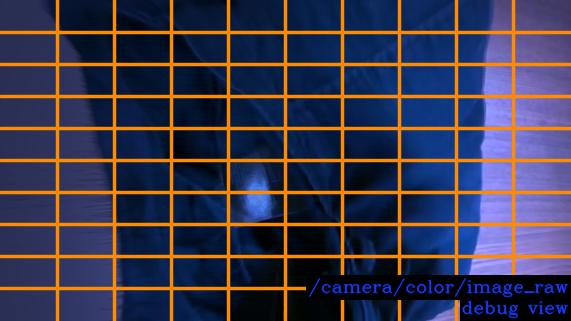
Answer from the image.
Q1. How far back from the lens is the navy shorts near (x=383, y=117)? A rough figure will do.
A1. Roughly 15 centimeters.

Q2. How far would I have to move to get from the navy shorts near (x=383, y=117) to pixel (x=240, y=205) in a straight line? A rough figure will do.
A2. Roughly 10 centimeters.

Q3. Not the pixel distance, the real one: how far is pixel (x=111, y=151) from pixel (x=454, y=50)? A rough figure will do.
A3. Roughly 20 centimeters.

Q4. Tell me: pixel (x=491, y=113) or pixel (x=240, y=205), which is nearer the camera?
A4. Pixel (x=240, y=205).

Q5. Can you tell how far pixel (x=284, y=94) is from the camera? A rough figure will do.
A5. Roughly 15 centimeters.

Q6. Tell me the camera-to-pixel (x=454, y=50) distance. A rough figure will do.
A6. Roughly 15 centimeters.

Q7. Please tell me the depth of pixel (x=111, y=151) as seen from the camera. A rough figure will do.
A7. Roughly 17 centimeters.

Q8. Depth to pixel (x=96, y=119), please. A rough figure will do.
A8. Roughly 17 centimeters.

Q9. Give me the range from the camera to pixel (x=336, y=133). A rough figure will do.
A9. Roughly 16 centimeters.

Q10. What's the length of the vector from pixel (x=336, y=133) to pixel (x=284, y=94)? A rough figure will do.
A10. Roughly 3 centimeters.

